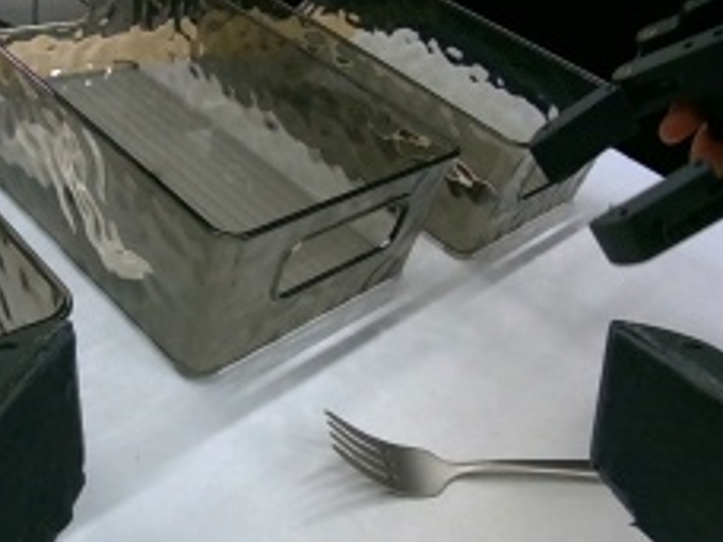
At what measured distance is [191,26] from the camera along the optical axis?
1.402ft

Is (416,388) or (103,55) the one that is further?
(103,55)

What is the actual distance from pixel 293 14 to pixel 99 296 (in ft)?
0.733

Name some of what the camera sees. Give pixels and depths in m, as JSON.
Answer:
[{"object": "fork", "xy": [416, 464], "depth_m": 0.274}]

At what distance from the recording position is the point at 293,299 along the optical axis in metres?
0.290

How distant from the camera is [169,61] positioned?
0.449 metres

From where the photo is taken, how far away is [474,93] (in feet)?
1.731

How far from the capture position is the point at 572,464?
302 millimetres

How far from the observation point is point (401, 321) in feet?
1.128

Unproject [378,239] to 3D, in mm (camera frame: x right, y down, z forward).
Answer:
(8, -16, 358)

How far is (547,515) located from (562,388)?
80 millimetres

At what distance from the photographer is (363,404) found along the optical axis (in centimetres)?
29.3

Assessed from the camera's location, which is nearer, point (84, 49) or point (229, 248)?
point (229, 248)

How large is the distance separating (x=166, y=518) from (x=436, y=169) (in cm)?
18.8

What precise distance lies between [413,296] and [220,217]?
110 mm

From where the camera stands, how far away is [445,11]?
52.9 centimetres

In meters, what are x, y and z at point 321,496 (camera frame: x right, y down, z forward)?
(-0.015, 0.083, 0.249)

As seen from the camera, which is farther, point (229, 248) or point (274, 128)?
point (274, 128)
